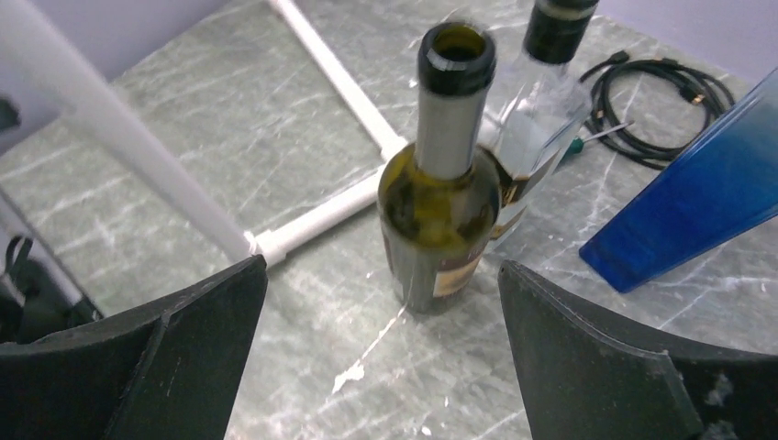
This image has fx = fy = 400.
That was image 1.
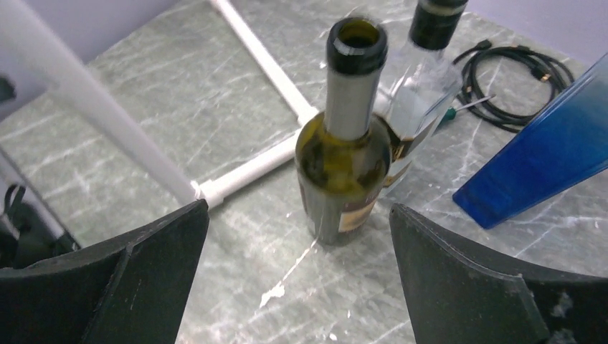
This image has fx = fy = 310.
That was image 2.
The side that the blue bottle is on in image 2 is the right.
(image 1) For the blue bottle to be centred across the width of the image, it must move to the left.
